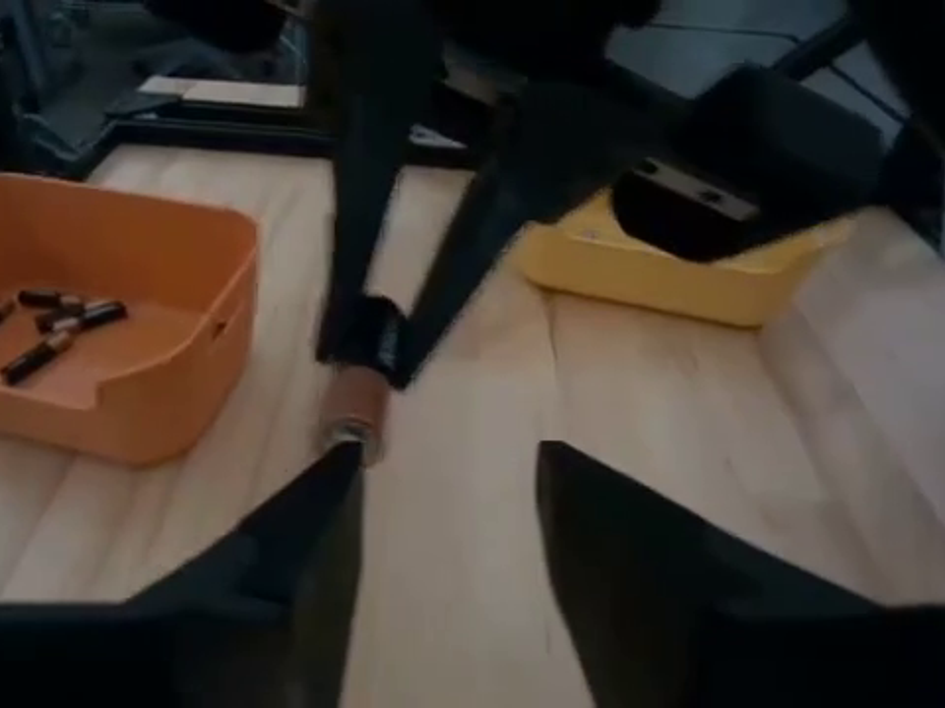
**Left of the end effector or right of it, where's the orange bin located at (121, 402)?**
left

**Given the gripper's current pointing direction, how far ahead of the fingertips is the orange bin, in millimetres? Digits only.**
157

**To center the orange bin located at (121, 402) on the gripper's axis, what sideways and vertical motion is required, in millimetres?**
left 126; down 56

